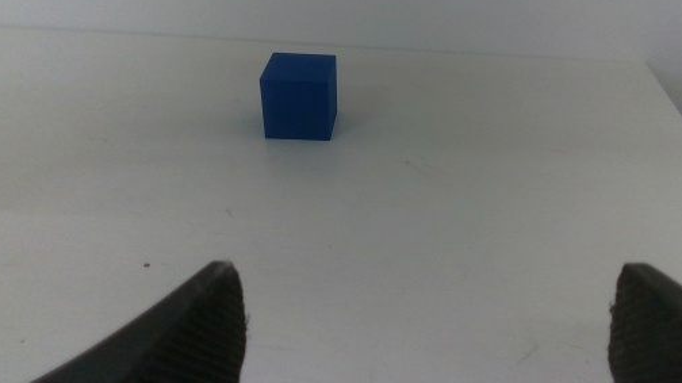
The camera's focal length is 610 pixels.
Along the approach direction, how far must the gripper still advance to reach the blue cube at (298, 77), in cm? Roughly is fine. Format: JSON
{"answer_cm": 34}
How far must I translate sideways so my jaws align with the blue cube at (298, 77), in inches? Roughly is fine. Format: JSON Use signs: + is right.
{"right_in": -3}
